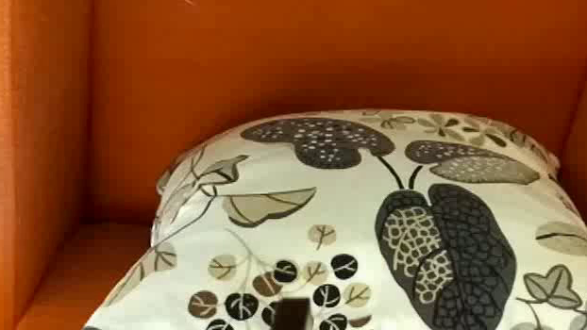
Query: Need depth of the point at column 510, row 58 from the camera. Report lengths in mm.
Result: It's 805 mm away.
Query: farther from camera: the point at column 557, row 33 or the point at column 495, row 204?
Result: The point at column 557, row 33 is the more distant one.
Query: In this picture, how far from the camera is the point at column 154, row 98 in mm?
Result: The depth is 820 mm.
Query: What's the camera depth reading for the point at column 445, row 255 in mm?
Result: 520 mm.
